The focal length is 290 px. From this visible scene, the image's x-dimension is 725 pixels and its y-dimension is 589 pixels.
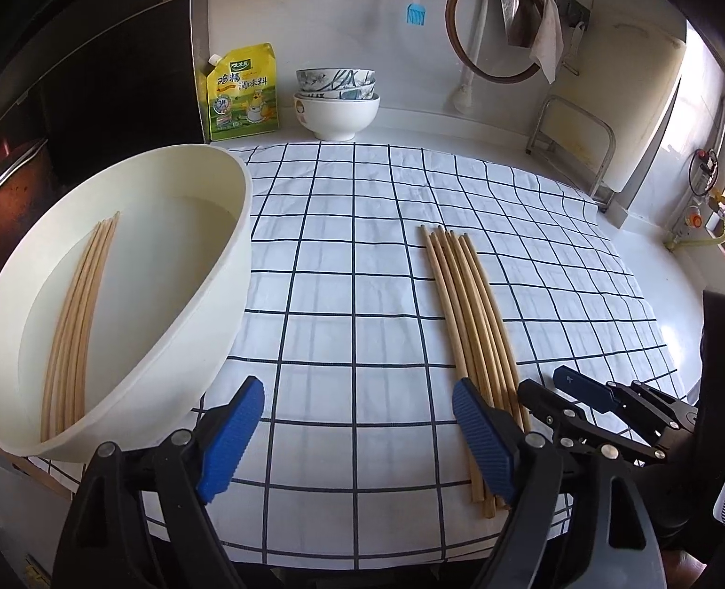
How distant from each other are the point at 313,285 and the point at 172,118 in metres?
0.418

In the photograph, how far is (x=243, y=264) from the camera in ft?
0.484

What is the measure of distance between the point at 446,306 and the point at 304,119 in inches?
13.67

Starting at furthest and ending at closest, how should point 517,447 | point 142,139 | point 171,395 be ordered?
1. point 142,139
2. point 171,395
3. point 517,447

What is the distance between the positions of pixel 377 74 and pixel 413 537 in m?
0.610

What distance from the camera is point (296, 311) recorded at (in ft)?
0.664

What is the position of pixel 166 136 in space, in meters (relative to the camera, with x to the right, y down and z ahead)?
(-0.336, -0.277, 0.356)

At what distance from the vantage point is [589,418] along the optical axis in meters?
0.159

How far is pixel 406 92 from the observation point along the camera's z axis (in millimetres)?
445

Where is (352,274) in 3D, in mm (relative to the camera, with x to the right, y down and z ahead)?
(-8, -16, 229)

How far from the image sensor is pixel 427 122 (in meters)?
0.488

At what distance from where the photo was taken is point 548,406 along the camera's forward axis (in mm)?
133

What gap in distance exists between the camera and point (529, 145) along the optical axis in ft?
1.694

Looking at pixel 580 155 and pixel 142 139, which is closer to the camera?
pixel 142 139

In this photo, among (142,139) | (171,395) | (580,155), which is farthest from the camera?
(580,155)

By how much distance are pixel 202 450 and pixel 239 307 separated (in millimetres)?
106

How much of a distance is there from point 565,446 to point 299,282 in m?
0.203

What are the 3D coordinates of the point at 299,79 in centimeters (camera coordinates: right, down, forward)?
(-9.0, -31.7, 32.8)

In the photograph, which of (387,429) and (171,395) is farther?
(387,429)

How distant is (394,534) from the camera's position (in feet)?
0.368

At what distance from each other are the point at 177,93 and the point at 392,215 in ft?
1.334

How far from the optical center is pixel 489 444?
0.078 m

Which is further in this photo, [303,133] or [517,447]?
[303,133]
